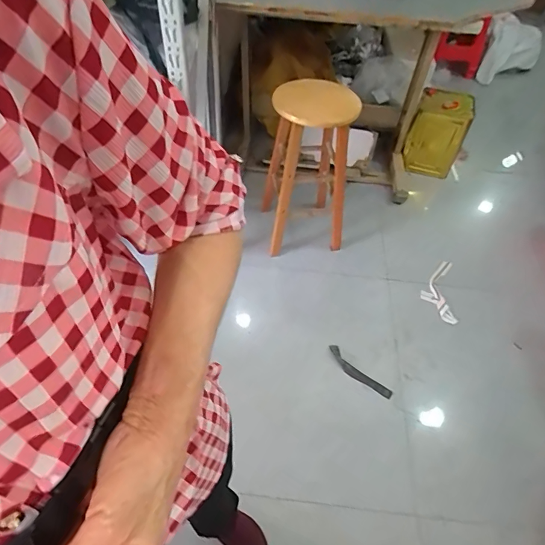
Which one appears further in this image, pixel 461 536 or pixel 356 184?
pixel 356 184

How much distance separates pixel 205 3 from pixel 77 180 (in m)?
1.23

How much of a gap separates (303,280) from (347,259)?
222 millimetres

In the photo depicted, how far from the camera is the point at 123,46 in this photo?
186 millimetres

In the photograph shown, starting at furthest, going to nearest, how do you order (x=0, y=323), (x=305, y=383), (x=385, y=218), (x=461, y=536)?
(x=385, y=218), (x=305, y=383), (x=461, y=536), (x=0, y=323)

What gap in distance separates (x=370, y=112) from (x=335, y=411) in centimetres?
142.5

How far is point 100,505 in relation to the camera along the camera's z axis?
211 millimetres

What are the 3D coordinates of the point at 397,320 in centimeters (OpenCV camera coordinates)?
(44.4, 17.0, 141.7)

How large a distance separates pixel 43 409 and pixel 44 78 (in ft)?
0.50

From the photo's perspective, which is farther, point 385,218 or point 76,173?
point 385,218

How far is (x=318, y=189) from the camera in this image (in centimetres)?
181.8

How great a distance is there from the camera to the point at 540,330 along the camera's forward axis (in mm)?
1449

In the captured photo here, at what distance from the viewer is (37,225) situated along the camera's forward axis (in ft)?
0.55

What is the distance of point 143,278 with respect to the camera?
0.31 m

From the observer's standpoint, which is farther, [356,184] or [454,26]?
[356,184]

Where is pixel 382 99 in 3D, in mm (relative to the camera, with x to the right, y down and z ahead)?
(536, -845, 1931)

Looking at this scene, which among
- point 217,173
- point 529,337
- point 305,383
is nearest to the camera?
point 217,173

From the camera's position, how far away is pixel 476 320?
4.865ft

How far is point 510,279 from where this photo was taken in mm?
1642

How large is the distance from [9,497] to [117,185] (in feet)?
0.56

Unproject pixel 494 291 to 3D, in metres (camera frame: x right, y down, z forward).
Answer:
(0.867, 0.072, 1.564)

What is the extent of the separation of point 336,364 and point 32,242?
1.23m

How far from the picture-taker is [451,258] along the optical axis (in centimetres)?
169.1
